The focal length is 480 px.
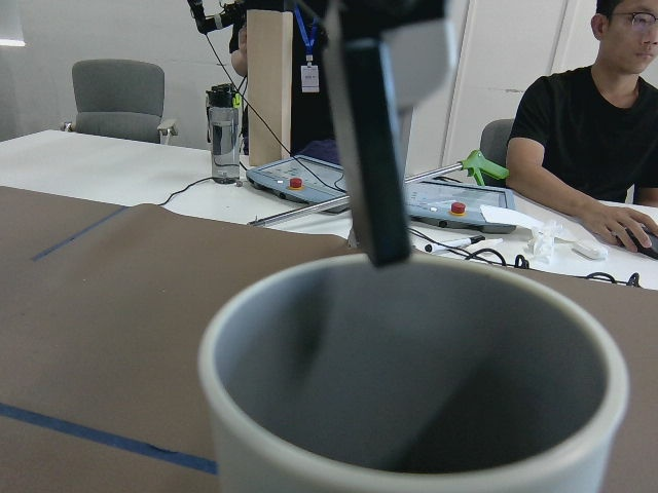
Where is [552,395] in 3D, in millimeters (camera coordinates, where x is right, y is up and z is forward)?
(52, -35, 111)

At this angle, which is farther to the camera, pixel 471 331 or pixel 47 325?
pixel 47 325

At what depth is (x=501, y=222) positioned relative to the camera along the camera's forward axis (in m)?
0.962

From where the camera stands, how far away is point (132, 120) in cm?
226.5

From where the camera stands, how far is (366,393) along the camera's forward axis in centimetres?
14.1

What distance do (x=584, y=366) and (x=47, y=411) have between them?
399 millimetres

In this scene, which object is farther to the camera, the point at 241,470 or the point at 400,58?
the point at 400,58

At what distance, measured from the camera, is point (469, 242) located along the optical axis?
2.983ft

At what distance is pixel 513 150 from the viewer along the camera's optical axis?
1.281m

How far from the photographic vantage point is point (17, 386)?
0.392 meters

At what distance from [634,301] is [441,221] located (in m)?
0.447

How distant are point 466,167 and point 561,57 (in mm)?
1421

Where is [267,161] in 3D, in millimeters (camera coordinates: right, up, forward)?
(-168, 223, 1271)

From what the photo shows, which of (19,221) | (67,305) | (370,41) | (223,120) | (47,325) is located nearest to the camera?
(370,41)

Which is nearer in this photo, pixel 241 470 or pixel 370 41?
pixel 241 470

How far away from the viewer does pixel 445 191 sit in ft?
3.681

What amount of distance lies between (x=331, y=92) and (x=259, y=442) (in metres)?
0.103

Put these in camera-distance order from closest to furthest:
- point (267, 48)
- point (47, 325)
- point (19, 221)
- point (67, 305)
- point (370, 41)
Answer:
point (370, 41) → point (47, 325) → point (67, 305) → point (19, 221) → point (267, 48)

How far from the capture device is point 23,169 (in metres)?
1.163

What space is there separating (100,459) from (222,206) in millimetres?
742

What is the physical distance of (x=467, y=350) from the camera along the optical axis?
13.1 centimetres

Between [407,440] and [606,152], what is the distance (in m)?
1.380

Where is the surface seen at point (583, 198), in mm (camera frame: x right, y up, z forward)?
(573, 105, 1075)
